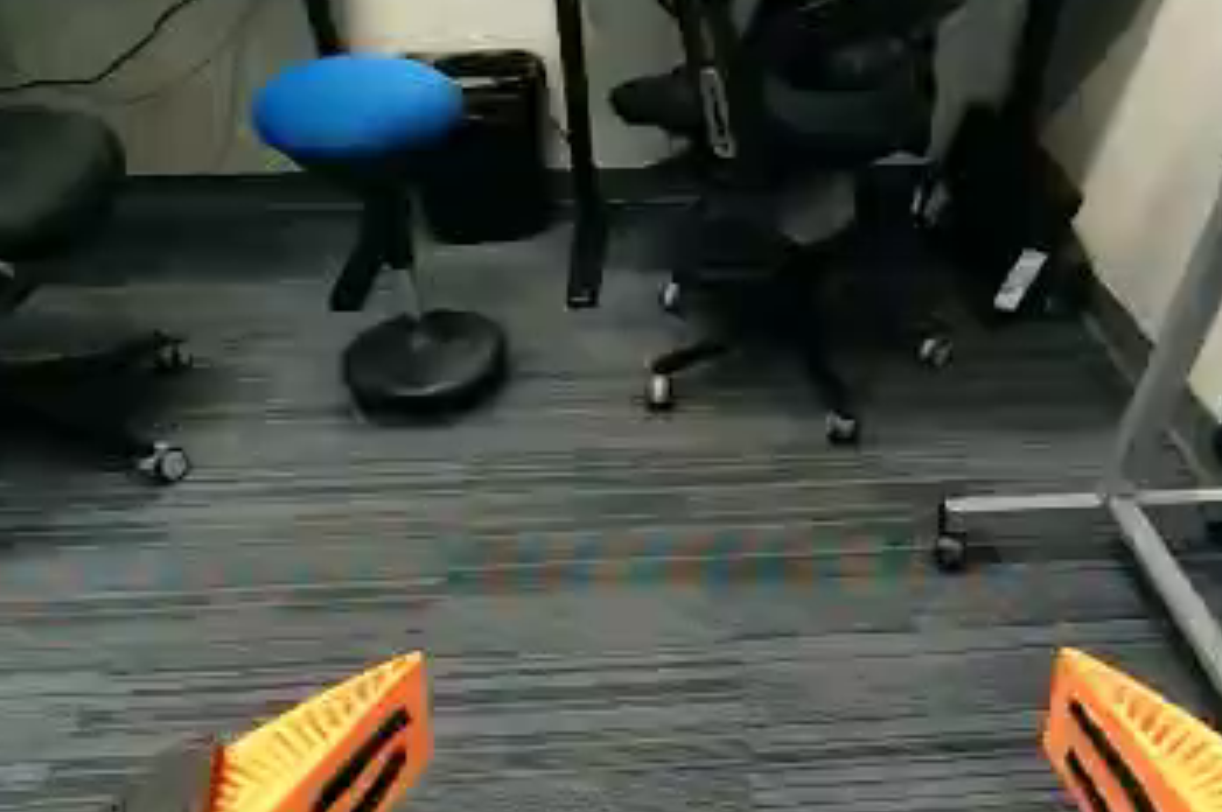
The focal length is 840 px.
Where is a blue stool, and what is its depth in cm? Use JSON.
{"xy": [362, 120], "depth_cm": 124.7}
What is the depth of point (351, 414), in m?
1.635
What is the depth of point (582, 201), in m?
2.108
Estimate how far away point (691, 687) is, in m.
1.169
